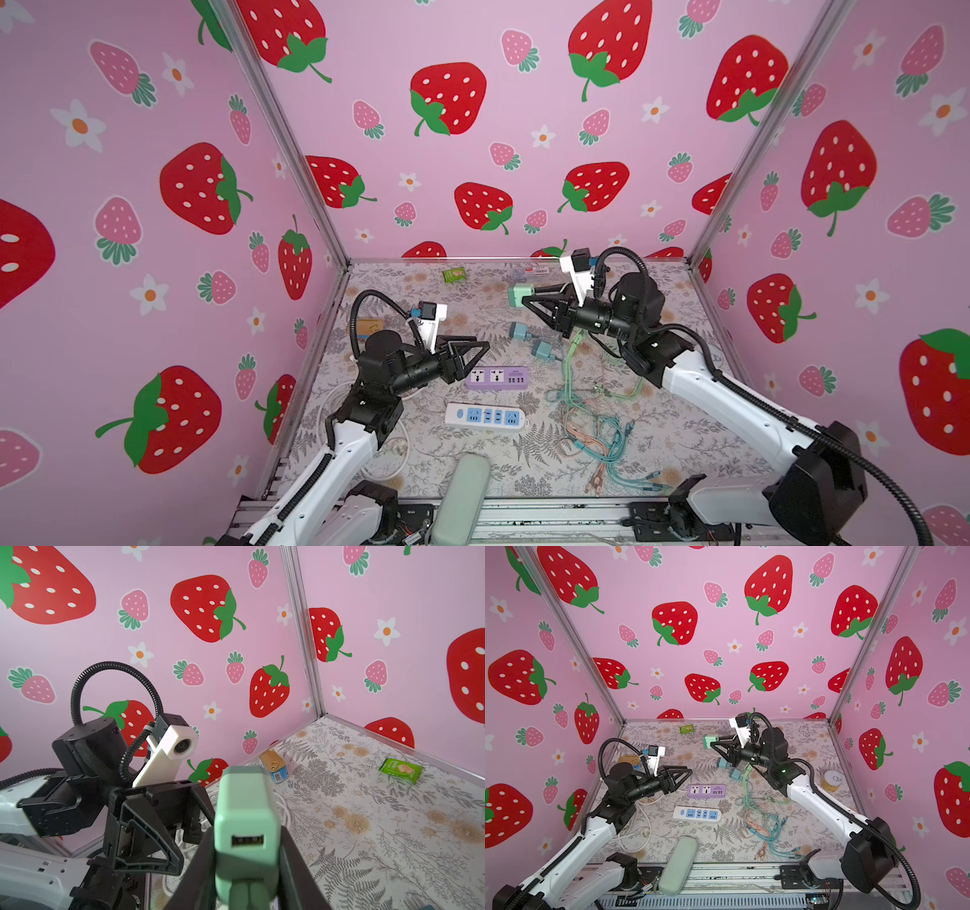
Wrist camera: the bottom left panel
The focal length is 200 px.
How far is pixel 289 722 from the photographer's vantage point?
830mm

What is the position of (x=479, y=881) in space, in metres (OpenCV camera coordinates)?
(0.356, 0.216, 0.301)

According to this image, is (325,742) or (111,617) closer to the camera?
(111,617)

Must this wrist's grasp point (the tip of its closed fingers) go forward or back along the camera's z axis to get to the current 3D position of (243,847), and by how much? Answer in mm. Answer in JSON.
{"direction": "back", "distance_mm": 17}

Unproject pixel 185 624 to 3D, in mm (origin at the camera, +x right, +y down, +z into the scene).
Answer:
(-166, -281, 591)

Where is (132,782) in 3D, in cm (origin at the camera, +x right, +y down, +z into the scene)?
(-13.9, 6.4, 26.5)

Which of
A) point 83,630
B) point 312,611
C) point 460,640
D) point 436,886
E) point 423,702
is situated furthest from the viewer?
point 312,611

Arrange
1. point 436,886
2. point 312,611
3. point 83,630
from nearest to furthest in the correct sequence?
point 436,886
point 83,630
point 312,611

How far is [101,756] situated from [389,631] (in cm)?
62.0

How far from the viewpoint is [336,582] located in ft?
1.77

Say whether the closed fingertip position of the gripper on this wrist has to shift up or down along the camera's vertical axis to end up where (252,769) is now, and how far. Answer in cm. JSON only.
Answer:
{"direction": "up", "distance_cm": 2.8}

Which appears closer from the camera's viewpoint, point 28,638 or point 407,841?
point 407,841

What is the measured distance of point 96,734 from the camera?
0.25 metres

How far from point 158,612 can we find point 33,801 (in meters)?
0.49

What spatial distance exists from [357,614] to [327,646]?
15.1 centimetres

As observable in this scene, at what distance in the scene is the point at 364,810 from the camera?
1.472 feet

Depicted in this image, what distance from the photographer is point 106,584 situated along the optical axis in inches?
19.88

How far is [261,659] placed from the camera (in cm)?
70.4

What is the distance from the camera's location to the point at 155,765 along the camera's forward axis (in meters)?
0.24

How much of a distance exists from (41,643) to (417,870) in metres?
0.90

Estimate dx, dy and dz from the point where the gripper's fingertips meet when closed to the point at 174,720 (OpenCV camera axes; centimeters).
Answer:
(-8.3, -5.8, 14.9)

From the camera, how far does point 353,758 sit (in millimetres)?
577

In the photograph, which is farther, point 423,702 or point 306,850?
point 423,702

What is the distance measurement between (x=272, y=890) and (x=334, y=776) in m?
0.53

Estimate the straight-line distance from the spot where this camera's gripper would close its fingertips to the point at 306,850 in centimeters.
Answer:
40.9

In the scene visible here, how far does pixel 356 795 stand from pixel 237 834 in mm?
505

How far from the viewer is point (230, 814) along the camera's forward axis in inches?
3.03
